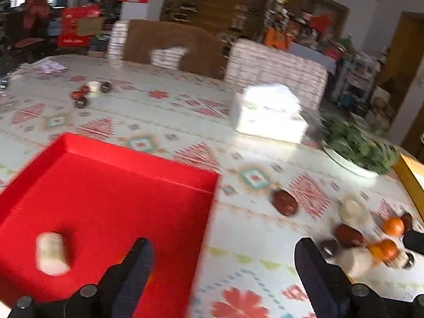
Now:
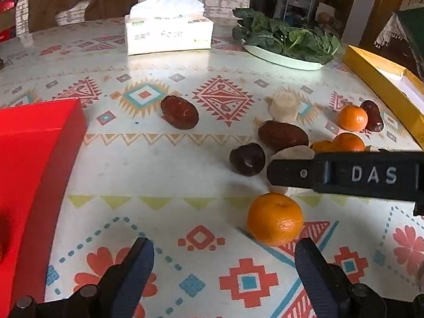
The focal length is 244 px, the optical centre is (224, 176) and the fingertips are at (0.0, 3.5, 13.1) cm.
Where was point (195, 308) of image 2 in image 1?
out of view
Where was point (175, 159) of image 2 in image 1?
[282, 238]
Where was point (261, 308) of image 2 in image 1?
out of view
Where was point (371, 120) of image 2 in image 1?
[405, 228]
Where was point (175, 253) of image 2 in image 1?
[280, 299]
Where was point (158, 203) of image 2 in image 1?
[271, 266]
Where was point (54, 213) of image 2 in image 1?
[198, 257]
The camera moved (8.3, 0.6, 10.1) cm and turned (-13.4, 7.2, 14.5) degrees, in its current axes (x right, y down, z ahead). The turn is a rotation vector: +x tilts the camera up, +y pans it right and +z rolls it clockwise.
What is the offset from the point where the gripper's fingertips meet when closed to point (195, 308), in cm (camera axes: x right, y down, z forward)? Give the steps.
Same point in image 1: out of view, so can't triangulate
Estimated depth ≈ 12.9 cm
Right of the camera ≈ -1.7 cm
Down from the camera ≈ 7.9 cm
Offset = (right, down, depth) - fingertips = (-1.7, 7.9, 12.9) - (0.0, 3.5, 13.1) = (-1.7, 4.4, -0.2) cm
Between the fingers? no
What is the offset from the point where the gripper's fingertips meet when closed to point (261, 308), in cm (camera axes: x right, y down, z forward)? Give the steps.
Same point in image 1: out of view, so can't triangulate
Estimated depth ≈ 13.3 cm
Right of the camera ≈ 2.2 cm
Down from the camera ≈ 8.1 cm
Offset = (right, down, depth) - fingertips = (2.2, 8.1, 13.3) - (0.0, 3.5, 13.1) = (2.2, 4.6, 0.2) cm
Between the fingers? no
